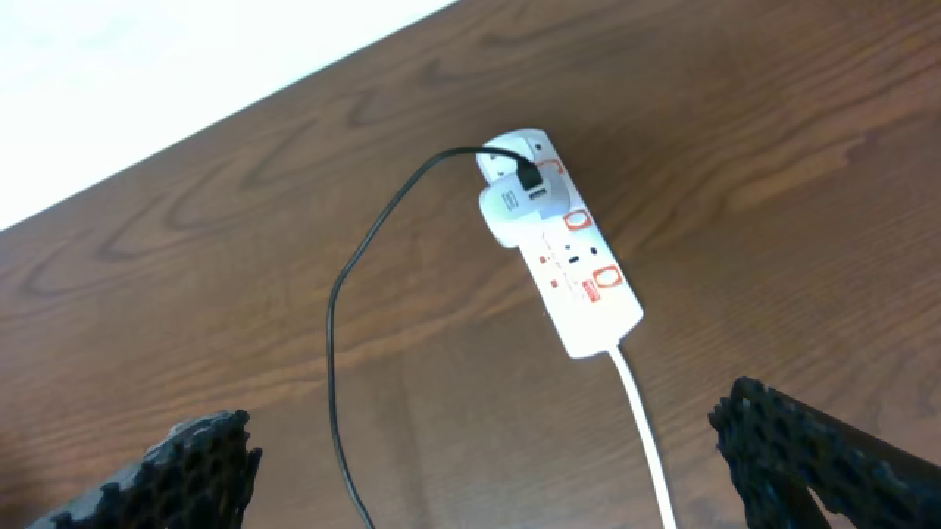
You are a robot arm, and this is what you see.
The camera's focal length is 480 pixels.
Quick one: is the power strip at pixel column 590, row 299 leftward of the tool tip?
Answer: No
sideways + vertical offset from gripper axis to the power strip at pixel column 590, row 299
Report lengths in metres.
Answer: 0.095 meters right; 0.109 meters down
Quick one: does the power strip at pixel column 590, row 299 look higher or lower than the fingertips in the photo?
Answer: Higher
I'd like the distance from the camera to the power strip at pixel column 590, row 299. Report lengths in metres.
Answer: Around 0.372 meters
